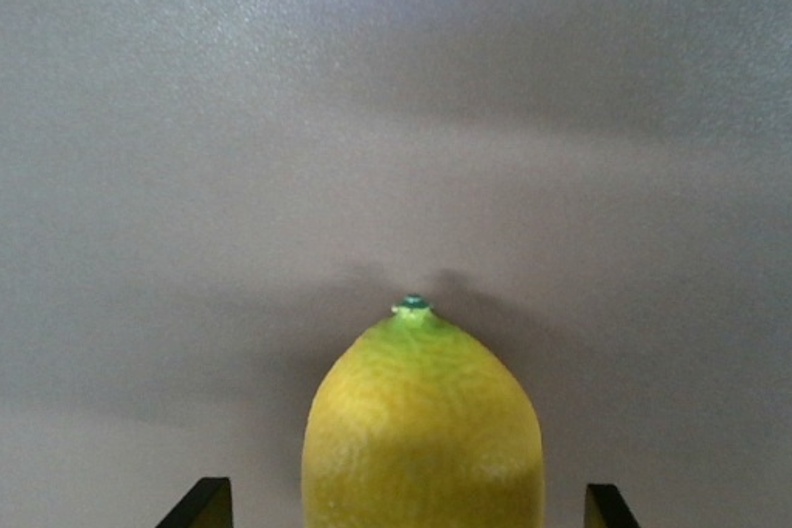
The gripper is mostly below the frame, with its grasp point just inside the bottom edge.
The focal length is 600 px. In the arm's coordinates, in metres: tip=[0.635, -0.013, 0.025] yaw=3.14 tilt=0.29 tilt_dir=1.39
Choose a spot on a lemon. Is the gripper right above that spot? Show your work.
Lemon: at (424, 473)
Where the gripper would land: (409, 512)
Gap right in the picture: about 0.007 m
Gap up in the picture: about 0.033 m
Picture right, in the arm's axes = (cos(yaw), sin(yaw)) = (cos(3.14), sin(3.14)) = (-1.000, 0.002)
Picture up, in the arm's axes = (-sin(yaw), cos(yaw)) = (-0.002, -1.000)
Move = gap right * picture right + gap up * picture up = 0.007 * (-1.000, 0.002) + 0.033 * (-0.002, -1.000) = (-0.007, -0.033) m
Goal = tip + move = (0.635, -0.013) + (-0.007, -0.033) = (0.628, -0.046) m
Length of the move = sqrt((-0.007)^2 + (-0.033)^2) = 0.034 m
Lined up (within 0.02 m)? 0.034 >= 0.02, so no
